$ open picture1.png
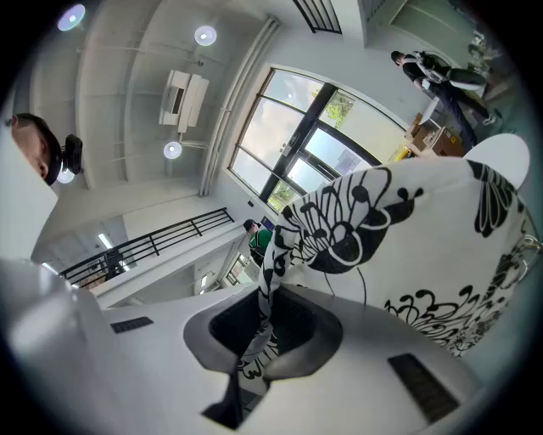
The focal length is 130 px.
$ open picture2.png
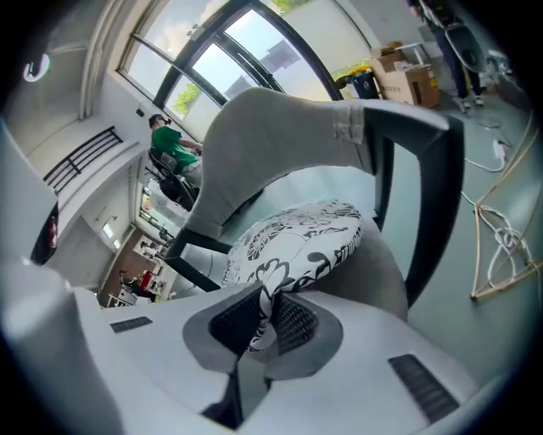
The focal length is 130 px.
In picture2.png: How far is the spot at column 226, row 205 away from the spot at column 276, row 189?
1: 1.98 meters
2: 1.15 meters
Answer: 2
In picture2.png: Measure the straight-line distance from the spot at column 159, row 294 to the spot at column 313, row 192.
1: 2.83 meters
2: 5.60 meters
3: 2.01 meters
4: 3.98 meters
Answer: 2
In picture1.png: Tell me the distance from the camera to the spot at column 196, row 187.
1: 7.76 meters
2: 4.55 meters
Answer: 2
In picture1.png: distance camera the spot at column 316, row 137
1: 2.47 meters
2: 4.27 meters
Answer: 1
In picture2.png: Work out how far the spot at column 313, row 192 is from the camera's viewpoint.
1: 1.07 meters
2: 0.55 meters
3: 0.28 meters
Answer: 1
